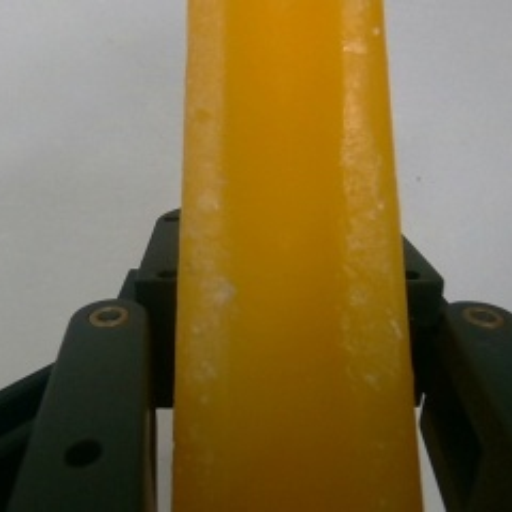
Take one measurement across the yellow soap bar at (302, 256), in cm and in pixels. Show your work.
Actual size ≈ 3.6 cm
Endpoints: (180, 256), (400, 256)
Apparent size = 400 - 180 = 220 px
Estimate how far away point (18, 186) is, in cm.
17.5
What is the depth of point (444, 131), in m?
0.198
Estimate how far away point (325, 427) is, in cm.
6.7
